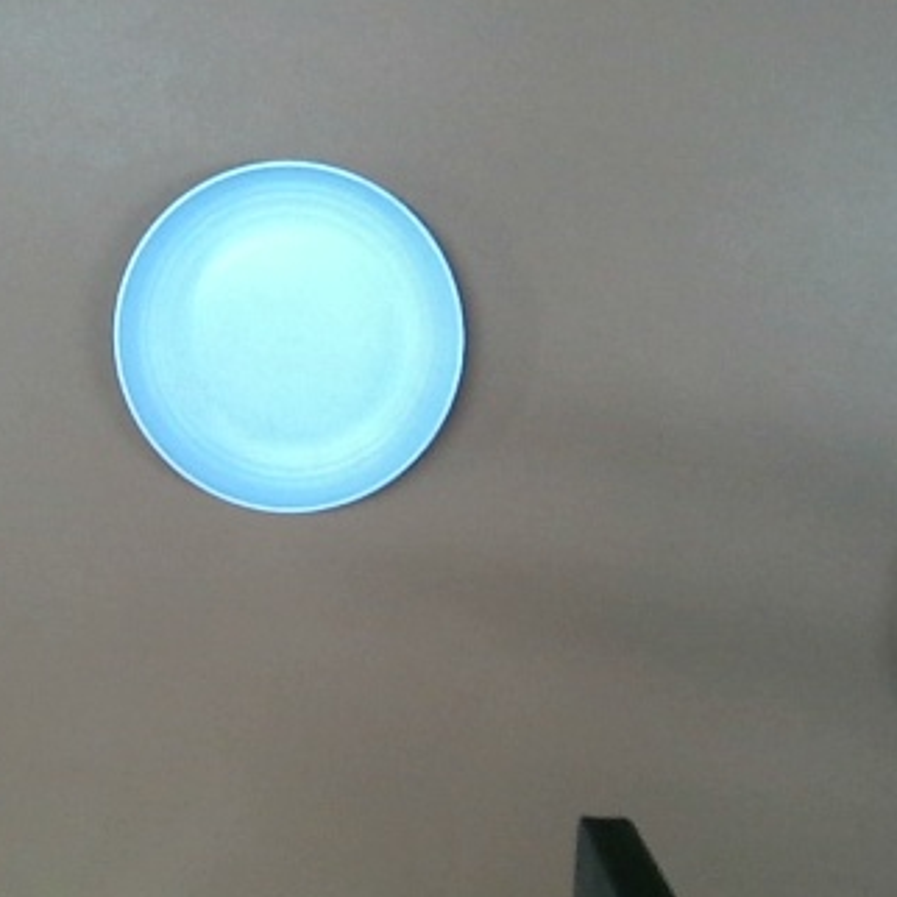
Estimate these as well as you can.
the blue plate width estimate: 20.5 cm
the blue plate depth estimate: 63.4 cm
